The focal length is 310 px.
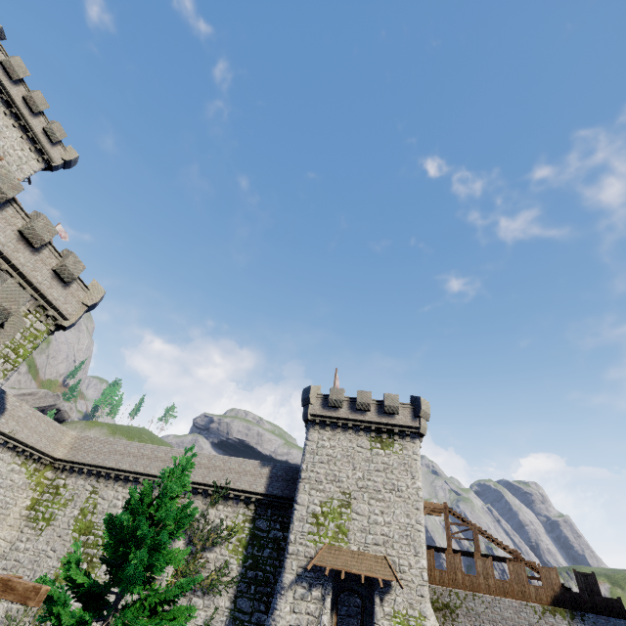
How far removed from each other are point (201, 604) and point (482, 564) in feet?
68.6

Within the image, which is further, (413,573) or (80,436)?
(80,436)

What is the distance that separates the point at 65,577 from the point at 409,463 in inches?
918

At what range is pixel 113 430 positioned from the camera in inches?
2758

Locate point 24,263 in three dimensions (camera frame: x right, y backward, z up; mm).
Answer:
(-17860, -19406, 3063)

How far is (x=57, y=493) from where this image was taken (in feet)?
96.0

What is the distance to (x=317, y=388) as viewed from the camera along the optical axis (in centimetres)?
3061

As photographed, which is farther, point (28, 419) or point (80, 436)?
point (80, 436)

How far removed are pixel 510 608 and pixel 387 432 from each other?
12955 mm

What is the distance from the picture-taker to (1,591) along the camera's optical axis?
22.6ft

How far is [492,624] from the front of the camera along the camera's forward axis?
20234 mm

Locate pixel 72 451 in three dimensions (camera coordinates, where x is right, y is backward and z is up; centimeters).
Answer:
(-2405, -3134, -1386)

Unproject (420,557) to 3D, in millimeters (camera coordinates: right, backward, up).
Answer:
(7459, -21797, -16995)

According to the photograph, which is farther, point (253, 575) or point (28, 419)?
point (28, 419)

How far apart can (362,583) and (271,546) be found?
27.3ft

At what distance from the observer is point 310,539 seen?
22953mm

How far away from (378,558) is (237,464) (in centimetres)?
1417

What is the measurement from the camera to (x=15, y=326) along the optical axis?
17.5 m

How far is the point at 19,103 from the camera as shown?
27.9 m

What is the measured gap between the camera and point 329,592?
2078cm

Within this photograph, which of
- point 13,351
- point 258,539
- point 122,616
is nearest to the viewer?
point 122,616

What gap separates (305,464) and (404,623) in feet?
37.7

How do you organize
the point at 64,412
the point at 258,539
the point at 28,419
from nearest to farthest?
1. the point at 258,539
2. the point at 28,419
3. the point at 64,412
